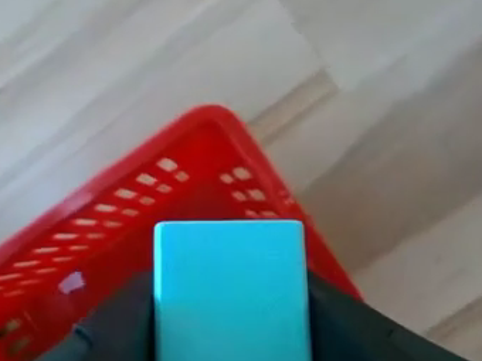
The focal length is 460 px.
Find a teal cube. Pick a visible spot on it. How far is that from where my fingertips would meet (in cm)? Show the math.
Where the fingertips would meet: pixel (222, 294), depth ≈ 11.0 cm
Teal cube: pixel (230, 295), depth ≈ 8.6 cm
Forward = object depth - fingertip depth = 8.6 - 11.0 = -2.4 cm
Right of the fingertips ≈ -0.1 cm
Down from the fingertips ≈ -0.4 cm
Distance = sqrt(forward^2 + right^2 + down^2) = sqrt((-2.4)^2 + (-0.1)^2 + (-0.4)^2) = 2.4 cm
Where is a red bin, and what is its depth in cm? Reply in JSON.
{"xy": [148, 210], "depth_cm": 16.7}
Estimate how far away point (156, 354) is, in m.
0.09
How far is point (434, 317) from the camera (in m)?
0.17
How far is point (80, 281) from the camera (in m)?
0.17
